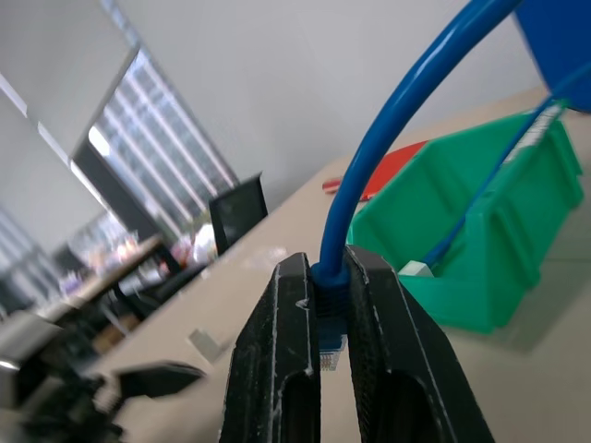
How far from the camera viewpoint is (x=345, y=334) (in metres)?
0.094

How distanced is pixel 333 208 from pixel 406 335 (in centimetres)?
3.0

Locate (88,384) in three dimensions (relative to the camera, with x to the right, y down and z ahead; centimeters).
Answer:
(-14.0, 11.4, 25.0)

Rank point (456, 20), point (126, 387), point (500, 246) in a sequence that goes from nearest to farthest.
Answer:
1. point (456, 20)
2. point (500, 246)
3. point (126, 387)

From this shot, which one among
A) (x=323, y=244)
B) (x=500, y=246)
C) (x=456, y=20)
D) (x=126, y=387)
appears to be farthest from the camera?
(x=126, y=387)

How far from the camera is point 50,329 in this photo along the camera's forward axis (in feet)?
0.731

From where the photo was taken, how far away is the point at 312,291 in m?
0.074

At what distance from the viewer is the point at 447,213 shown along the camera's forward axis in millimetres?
313

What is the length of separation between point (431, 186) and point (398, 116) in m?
0.267

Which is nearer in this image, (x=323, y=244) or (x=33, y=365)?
(x=323, y=244)

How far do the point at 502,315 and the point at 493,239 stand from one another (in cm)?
4.8

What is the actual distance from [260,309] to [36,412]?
231 millimetres

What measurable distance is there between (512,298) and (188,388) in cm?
23.7

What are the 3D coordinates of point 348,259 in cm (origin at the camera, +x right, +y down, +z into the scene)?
(1.4, 0.9, 8.8)

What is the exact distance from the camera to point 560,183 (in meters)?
0.251

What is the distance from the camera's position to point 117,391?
273 millimetres

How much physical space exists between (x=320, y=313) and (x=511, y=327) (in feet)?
0.585

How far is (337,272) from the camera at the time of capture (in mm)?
84

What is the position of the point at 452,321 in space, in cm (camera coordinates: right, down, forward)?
(10.3, 6.3, 22.7)

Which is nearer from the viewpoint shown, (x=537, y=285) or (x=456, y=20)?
(x=456, y=20)

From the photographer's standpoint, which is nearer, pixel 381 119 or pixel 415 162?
pixel 381 119

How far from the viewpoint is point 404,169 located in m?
0.313

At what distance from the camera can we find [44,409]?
22.3 cm
